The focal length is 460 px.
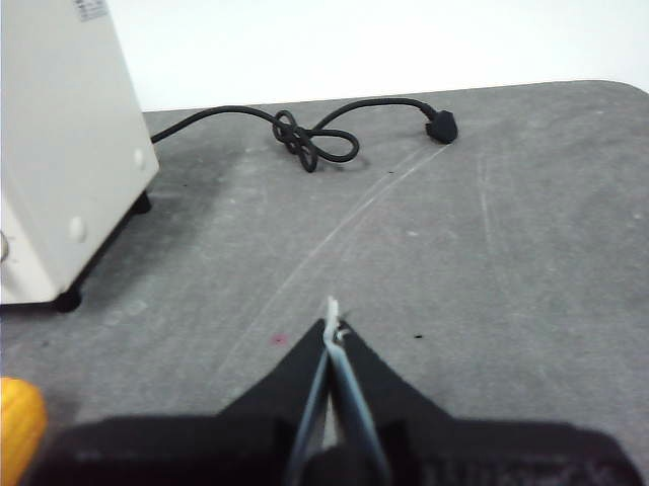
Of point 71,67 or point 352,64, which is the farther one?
point 352,64

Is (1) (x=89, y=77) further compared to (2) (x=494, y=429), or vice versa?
(1) (x=89, y=77)

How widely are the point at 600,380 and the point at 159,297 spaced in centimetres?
29.0

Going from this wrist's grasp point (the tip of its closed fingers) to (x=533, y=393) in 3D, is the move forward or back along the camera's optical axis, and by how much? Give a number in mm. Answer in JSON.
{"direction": "forward", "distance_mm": 112}

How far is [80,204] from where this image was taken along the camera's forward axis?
1.066ft

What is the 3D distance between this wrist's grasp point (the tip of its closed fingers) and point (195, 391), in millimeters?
165

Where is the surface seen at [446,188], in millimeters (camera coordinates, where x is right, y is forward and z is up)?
(111, 446, 51)

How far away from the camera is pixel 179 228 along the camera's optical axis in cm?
42.3

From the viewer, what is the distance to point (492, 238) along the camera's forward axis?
36.9cm

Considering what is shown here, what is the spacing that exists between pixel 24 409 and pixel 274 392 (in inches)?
8.06

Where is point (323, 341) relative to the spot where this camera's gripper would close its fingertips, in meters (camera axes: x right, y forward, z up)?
(-0.002, -0.024, 0.002)

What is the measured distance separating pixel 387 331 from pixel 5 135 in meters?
0.25

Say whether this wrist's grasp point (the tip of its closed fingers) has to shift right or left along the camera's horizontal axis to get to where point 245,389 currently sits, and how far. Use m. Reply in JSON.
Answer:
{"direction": "left", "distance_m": 0.050}

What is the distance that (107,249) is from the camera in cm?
40.0

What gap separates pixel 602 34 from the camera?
648mm

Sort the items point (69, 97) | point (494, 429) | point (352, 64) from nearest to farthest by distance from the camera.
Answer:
1. point (494, 429)
2. point (69, 97)
3. point (352, 64)

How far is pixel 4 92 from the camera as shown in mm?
256

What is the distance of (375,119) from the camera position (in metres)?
0.62

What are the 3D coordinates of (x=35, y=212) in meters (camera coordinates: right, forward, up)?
(-0.179, 0.278, 0.018)

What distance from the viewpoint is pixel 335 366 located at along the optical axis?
0.11 m

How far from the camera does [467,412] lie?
9.43 inches

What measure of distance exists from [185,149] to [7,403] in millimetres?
419

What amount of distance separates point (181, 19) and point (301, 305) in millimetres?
532

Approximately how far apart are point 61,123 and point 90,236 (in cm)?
8.1

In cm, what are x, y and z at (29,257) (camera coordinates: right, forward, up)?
(-18.4, 27.9, -1.0)

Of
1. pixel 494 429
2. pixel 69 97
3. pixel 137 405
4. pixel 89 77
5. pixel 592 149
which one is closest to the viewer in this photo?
pixel 494 429

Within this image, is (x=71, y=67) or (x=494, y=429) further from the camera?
(x=71, y=67)
